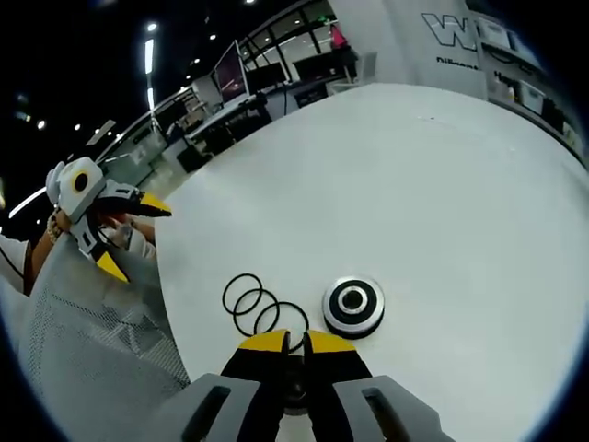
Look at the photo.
Prompt: Which is closer to where the photo was taken from, the point at (176, 319) or the point at (252, 97)? Tell me briefly.
Response: The point at (176, 319), I think.

Prompt: Which is closer to where the photo was taken from, the point at (448, 178) or the point at (352, 268)? Tell me briefly.
Response: The point at (352, 268), I think.

Prompt: Which is closer to where the photo was taken from, the point at (286, 226) or the point at (220, 339)? Tell me briefly.
Response: The point at (220, 339), I think.

Prompt: Find the depth of the point at (438, 118). No need to be exact. Tell me briefly.
Response: Approximately 288 mm.

Prompt: Estimate the true distance between the point at (252, 97) and the point at (220, 339). No need to be exact. Tell me briefly.
Response: Around 665 mm, point to point.

